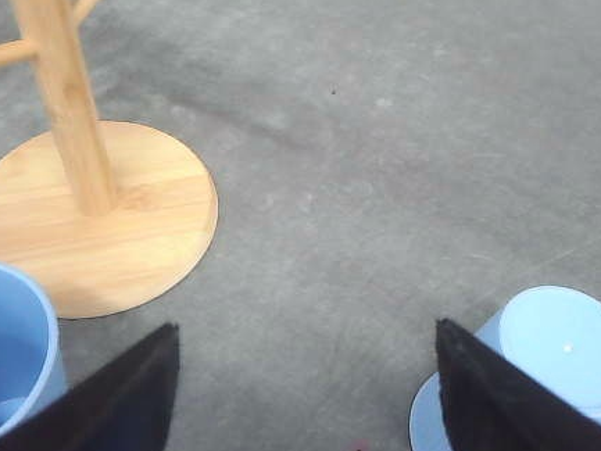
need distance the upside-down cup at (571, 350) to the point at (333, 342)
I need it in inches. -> 6
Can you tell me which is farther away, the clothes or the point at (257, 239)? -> Not found.
